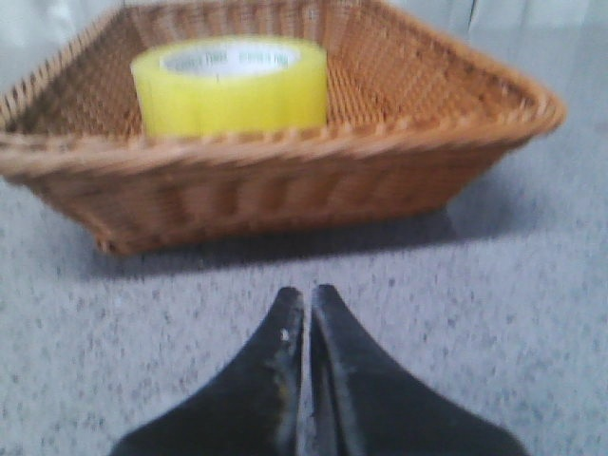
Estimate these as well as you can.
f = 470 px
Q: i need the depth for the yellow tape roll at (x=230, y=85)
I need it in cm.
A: 22.2 centimetres
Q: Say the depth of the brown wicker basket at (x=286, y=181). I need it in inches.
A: 7.2 inches
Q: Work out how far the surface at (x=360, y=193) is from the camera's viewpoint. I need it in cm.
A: 20.0 centimetres
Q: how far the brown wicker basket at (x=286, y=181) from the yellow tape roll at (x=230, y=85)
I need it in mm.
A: 68 millimetres
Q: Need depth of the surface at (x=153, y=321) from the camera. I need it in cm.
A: 18.0 centimetres
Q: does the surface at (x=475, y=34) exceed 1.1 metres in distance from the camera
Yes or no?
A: no
